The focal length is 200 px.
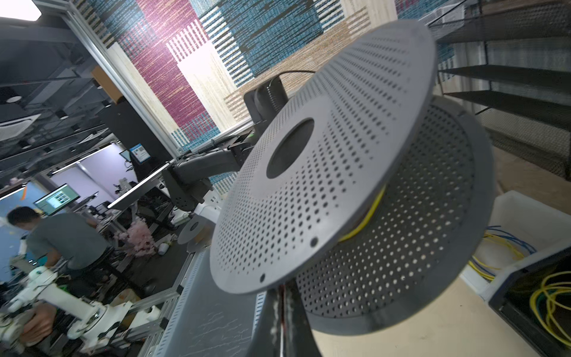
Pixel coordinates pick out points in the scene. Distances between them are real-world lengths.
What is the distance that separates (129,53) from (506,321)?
109.5 cm

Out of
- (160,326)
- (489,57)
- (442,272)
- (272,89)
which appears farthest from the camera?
(160,326)

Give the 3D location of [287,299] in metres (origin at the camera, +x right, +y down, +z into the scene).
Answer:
(0.002, 0.045, 0.078)

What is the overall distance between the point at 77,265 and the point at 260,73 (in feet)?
8.932

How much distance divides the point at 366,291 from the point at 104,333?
1.127 m

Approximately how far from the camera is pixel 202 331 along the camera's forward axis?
2.024 feet

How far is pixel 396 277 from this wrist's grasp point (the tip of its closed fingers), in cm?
5.8

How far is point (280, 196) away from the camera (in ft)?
0.332

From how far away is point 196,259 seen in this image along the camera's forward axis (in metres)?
0.948

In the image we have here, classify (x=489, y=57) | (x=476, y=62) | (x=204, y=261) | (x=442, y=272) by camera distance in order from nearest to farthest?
(x=442, y=272) → (x=489, y=57) → (x=476, y=62) → (x=204, y=261)

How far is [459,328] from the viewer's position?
35.1 cm

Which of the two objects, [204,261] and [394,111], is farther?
[204,261]

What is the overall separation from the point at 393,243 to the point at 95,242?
9.986 ft

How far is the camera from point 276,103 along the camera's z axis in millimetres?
332

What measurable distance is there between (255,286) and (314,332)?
494mm

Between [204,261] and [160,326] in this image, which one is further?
[204,261]

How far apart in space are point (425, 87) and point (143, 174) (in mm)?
1125

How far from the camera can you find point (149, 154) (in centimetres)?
89.1

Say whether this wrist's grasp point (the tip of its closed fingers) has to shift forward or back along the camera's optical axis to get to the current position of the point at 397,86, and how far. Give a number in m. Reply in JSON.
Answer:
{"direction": "back", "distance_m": 0.020}

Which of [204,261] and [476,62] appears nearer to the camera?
[476,62]

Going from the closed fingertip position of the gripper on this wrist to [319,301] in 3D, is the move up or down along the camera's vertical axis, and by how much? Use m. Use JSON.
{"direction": "down", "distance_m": 0.024}

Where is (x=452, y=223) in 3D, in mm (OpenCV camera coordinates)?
(79, 21, 94)

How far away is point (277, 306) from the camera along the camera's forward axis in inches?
2.90

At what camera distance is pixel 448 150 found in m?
0.115

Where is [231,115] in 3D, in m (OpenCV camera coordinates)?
(-0.190, -0.212, 0.749)

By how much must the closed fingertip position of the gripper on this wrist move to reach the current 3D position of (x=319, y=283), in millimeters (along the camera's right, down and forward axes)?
(25, 16, 38)

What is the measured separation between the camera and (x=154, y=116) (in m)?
0.755
